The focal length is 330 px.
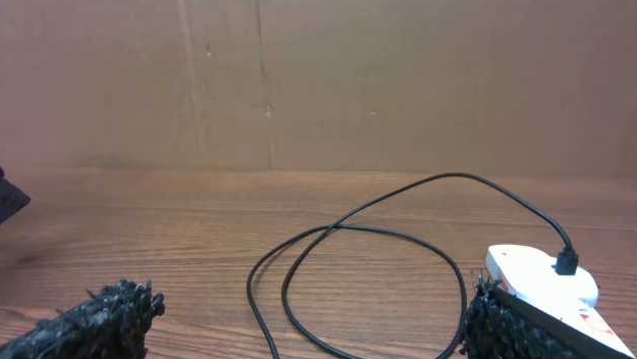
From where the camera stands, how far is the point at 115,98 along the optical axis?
2.104 feet

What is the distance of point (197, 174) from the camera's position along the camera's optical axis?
64.9 cm

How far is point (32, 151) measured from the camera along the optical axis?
0.713 m

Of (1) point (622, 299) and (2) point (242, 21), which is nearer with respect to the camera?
(1) point (622, 299)

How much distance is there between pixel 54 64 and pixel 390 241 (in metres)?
0.708

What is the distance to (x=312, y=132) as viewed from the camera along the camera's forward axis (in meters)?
0.621

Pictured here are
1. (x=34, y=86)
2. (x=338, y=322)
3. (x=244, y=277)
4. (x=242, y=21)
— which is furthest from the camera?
(x=34, y=86)

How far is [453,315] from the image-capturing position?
0.327 meters

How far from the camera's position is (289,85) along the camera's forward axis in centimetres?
59.1

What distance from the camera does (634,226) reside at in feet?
1.472

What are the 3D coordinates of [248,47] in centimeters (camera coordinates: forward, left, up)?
(57.3, 12.3, 23.1)

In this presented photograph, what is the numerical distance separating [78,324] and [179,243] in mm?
409

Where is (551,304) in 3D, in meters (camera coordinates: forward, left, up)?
(0.270, -0.190, -0.102)

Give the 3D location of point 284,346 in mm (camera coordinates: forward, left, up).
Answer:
(301, 31, -152)

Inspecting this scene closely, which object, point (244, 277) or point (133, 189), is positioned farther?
point (133, 189)

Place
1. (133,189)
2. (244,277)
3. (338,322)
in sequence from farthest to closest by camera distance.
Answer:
(133,189), (244,277), (338,322)

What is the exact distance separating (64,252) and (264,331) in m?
0.323

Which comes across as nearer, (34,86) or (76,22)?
(76,22)

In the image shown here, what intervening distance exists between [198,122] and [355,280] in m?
0.445

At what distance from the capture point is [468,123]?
0.580 metres

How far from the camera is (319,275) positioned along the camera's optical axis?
38.2 cm

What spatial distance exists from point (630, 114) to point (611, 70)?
85mm

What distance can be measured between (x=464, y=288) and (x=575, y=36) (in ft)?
1.427
